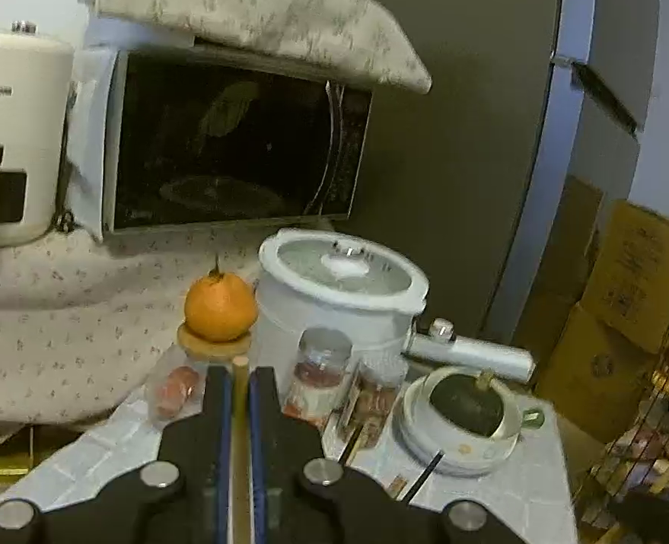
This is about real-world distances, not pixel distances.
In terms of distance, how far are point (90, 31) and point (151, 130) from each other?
0.926ft

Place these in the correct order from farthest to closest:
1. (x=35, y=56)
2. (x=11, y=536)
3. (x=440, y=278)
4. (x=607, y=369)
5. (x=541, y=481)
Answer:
1. (x=607, y=369)
2. (x=440, y=278)
3. (x=541, y=481)
4. (x=35, y=56)
5. (x=11, y=536)

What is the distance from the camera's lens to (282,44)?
60.3cm

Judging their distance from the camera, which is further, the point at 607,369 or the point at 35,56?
the point at 607,369

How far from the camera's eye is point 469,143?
85.9cm

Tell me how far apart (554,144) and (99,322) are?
80.3cm

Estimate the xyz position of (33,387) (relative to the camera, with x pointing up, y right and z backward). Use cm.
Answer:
(-17.1, -42.3, -55.4)

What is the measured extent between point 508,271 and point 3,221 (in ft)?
2.711

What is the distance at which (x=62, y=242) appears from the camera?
568 millimetres

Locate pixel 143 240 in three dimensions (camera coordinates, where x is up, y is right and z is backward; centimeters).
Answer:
(4.6, -27.4, -63.5)

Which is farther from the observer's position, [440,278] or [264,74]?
[440,278]

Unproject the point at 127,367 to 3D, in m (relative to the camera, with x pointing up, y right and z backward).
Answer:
(-0.151, -0.316, -0.663)

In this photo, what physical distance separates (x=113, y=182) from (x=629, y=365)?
4.038ft

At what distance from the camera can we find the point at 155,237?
64.5 centimetres

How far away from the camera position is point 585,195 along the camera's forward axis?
86.5cm

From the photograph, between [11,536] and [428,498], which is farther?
[428,498]

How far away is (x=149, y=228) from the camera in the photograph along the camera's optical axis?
591 millimetres

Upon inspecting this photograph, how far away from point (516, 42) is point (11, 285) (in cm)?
91.8

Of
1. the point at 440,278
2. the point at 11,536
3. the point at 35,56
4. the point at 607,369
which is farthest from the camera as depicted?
the point at 607,369

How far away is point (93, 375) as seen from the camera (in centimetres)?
62.3

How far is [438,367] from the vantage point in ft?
2.208

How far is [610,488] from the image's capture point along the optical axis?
1.942 feet

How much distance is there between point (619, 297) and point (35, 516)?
4.171ft
